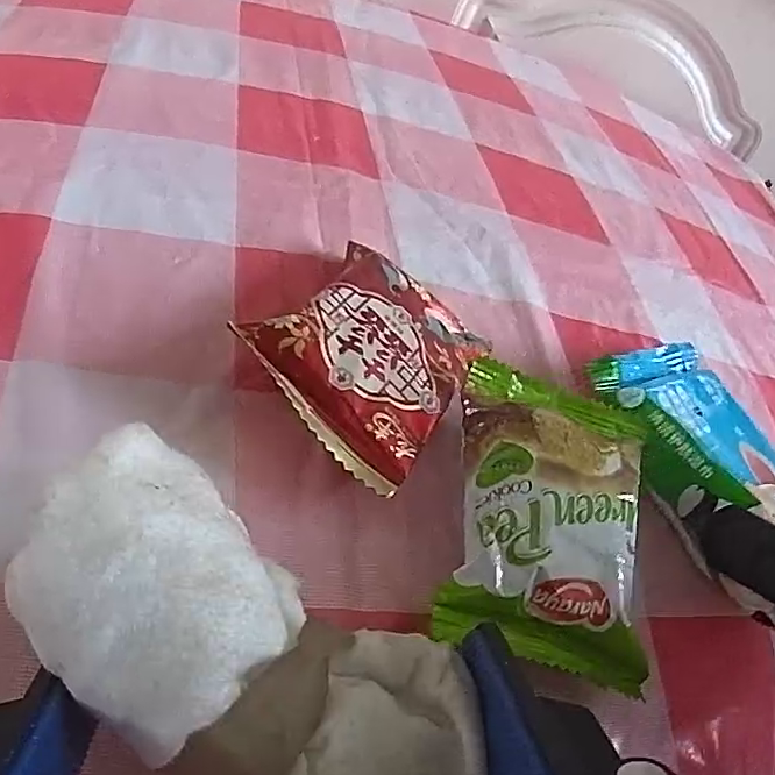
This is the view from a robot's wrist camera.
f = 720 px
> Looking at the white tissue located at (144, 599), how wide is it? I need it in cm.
3.5
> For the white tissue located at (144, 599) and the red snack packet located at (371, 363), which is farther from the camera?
red snack packet
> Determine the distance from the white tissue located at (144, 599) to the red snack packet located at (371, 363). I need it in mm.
97
